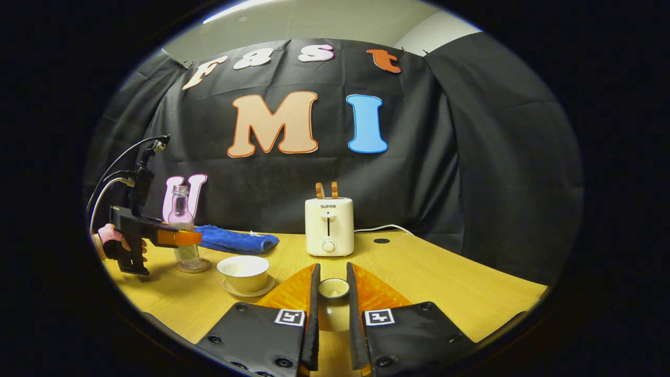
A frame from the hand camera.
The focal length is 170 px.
From the viewpoint of this photo, point (x=459, y=233) is 0.628 metres away.
The range from the camera to point (x=277, y=219) is 0.700 metres.
The camera depth at point (x=211, y=184) is 0.650 metres.
Between point (x=380, y=290) and point (x=335, y=252), the object deeper in the scene is point (x=335, y=252).
The distance between the lens and point (x=240, y=285) is 0.199 metres.
Looking through the camera, point (x=222, y=85) is about 0.569 metres away.
